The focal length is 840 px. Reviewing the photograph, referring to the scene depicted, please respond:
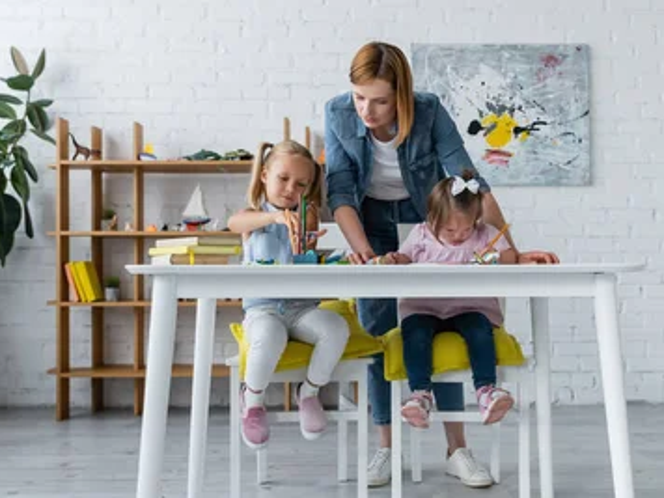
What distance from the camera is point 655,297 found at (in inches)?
151

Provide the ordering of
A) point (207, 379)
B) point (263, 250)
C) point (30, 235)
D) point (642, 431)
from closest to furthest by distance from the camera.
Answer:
point (207, 379) → point (263, 250) → point (642, 431) → point (30, 235)

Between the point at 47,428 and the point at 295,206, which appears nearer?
the point at 295,206

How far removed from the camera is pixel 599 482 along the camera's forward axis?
2397 millimetres

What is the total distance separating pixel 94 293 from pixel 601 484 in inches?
91.2

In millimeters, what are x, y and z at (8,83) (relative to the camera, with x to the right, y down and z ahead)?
(-1389, -714, 3706)

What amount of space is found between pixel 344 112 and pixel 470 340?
0.69 m

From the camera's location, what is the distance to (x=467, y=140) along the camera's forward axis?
12.7 ft

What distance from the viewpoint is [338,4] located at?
155 inches

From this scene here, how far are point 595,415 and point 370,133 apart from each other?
195 cm

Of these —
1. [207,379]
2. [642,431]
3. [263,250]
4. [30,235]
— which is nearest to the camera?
[207,379]

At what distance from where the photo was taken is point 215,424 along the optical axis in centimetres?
343

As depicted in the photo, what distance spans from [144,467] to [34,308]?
8.65ft

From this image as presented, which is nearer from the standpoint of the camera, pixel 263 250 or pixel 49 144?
pixel 263 250

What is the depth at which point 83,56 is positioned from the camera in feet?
13.0

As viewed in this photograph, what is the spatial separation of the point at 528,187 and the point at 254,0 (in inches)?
60.9

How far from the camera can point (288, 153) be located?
2102mm

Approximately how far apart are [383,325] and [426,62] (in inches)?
72.4

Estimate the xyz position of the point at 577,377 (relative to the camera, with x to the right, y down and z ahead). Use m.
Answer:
(1.13, 0.59, 3.83)

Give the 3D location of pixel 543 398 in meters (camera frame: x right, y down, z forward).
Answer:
(0.53, 0.37, 2.08)

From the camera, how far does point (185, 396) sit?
3.89 metres

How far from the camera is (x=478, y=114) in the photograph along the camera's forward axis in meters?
3.86

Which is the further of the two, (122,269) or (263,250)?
(122,269)
